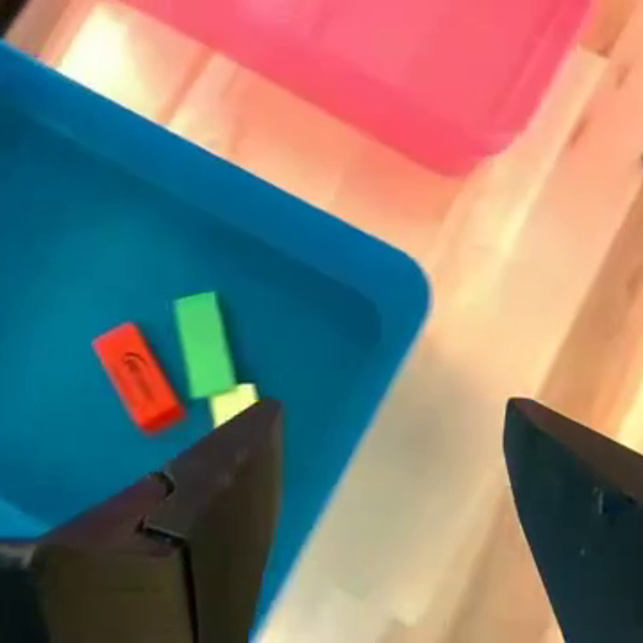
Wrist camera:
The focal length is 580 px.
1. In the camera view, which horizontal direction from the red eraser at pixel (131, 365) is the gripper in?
right
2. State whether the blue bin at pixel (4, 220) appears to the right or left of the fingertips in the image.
left
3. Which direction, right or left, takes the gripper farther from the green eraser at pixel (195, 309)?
right
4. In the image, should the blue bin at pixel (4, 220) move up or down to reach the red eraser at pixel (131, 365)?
down
